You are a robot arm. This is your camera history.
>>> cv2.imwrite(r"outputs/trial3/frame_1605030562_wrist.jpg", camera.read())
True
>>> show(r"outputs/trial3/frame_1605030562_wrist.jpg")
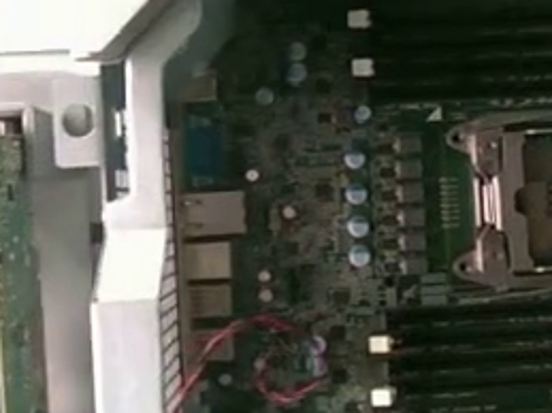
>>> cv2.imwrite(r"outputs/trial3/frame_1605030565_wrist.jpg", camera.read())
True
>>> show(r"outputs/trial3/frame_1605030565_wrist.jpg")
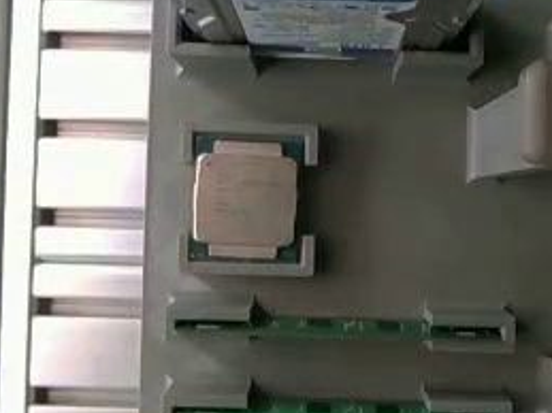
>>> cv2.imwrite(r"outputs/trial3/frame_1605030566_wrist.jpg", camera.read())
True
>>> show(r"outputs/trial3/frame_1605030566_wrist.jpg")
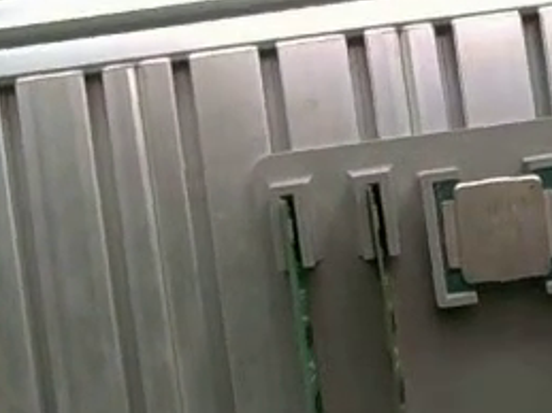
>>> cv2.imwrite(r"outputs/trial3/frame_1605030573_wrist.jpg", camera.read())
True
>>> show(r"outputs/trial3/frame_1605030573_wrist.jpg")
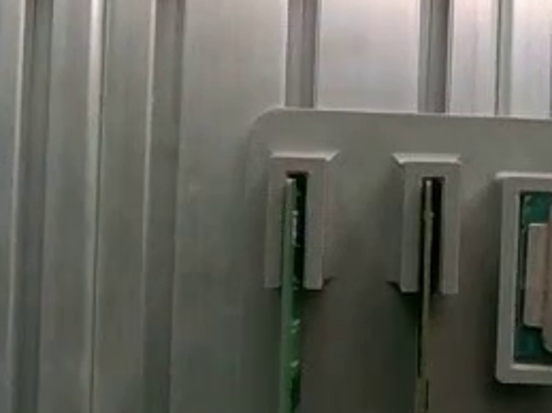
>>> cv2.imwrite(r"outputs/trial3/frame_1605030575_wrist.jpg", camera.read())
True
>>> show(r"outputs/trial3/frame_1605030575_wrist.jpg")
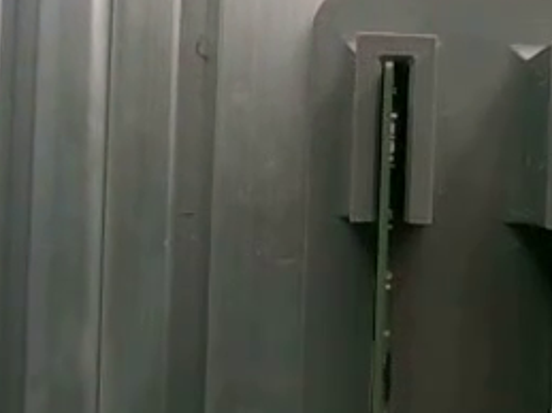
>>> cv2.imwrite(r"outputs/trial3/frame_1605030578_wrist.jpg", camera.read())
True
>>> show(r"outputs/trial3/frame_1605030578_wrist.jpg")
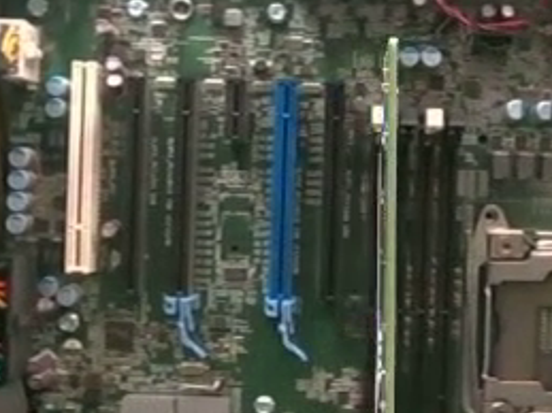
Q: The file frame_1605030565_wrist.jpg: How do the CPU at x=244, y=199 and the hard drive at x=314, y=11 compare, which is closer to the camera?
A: the hard drive
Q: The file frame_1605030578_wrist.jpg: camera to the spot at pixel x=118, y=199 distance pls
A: 35.7 cm
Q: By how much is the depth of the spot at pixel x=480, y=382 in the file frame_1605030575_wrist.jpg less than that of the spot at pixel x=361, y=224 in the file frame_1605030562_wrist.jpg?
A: 17.6 cm
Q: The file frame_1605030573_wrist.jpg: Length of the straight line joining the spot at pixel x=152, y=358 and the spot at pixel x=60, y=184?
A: 5.9 cm
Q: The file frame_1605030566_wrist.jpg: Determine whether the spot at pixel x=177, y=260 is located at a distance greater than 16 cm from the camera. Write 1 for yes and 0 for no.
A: 1
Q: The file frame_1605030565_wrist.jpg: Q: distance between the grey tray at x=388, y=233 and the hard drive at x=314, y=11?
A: 12.4 cm
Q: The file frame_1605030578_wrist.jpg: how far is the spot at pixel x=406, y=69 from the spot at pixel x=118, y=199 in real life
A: 13.2 cm
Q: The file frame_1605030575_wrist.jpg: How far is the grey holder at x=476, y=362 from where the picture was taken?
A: 17.6 cm
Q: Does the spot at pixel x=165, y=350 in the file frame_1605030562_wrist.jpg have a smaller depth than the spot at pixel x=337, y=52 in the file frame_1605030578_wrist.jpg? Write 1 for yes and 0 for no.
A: 1
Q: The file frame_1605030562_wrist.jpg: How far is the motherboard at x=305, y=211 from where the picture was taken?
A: 36.0 cm
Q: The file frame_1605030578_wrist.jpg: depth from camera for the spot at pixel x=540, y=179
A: 34.6 cm
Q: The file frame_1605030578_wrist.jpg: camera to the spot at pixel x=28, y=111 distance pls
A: 35.9 cm
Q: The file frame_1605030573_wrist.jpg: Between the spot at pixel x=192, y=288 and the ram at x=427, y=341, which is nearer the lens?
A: the ram at x=427, y=341
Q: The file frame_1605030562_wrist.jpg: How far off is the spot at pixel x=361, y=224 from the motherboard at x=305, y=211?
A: 2.5 cm
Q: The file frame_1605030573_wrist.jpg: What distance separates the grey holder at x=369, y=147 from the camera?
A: 24.6 cm
